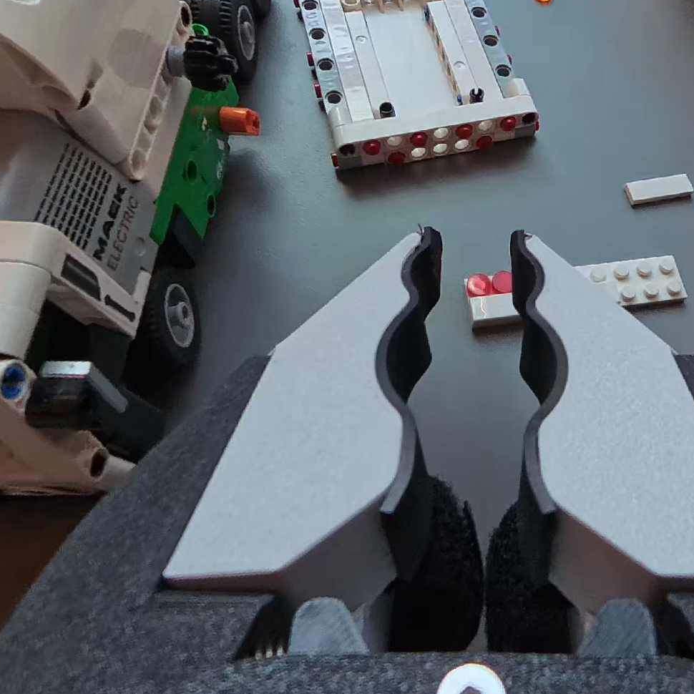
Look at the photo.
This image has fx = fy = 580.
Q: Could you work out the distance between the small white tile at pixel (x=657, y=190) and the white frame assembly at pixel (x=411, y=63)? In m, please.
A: 0.106 m.
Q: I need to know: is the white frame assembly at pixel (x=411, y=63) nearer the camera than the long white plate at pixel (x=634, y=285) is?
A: Nope.
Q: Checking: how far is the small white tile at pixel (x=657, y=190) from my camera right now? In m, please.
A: 0.181 m.
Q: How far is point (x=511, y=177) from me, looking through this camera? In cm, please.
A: 19.5 cm.
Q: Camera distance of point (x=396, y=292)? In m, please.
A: 0.111 m.
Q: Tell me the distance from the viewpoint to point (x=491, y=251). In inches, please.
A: 7.3 in.
